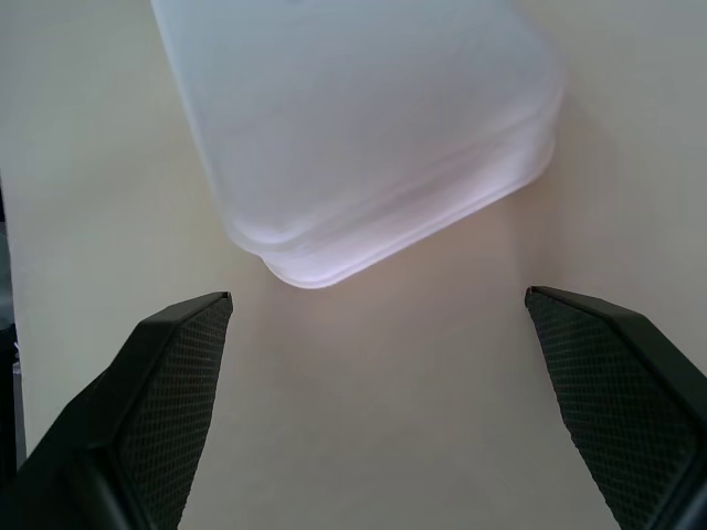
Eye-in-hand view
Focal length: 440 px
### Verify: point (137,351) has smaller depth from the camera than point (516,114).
yep

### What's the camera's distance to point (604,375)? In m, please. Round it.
0.07 meters

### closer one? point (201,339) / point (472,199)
point (201,339)

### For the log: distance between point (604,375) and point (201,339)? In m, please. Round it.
0.07 meters

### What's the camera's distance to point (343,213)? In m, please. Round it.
0.09 meters

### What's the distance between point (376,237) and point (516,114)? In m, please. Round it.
0.04 meters

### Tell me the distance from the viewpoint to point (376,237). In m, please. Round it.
0.10 meters

